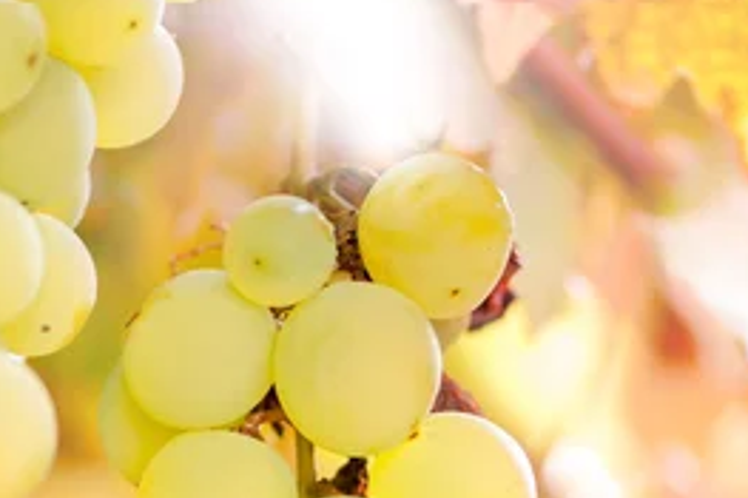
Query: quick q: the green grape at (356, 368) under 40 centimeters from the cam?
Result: yes
